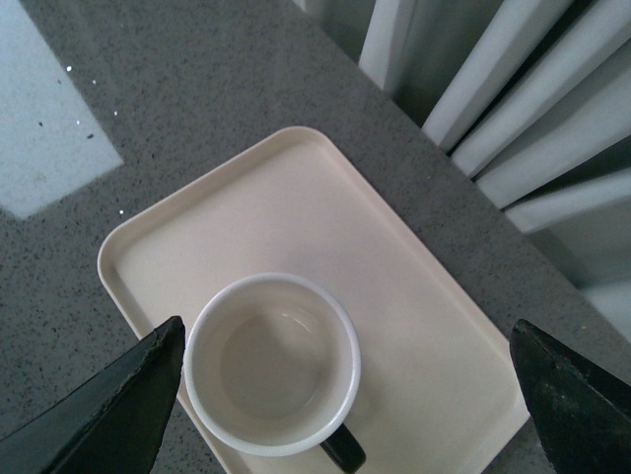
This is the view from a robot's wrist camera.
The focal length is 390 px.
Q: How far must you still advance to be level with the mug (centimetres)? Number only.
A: 12.7
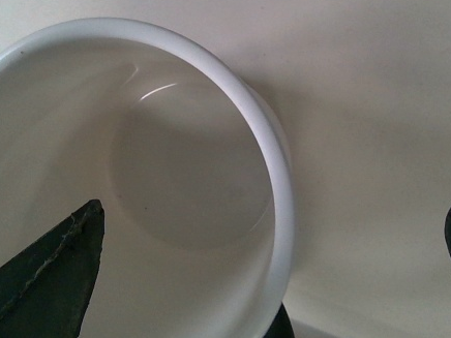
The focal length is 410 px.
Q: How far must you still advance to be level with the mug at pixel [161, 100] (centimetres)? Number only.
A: 9.0
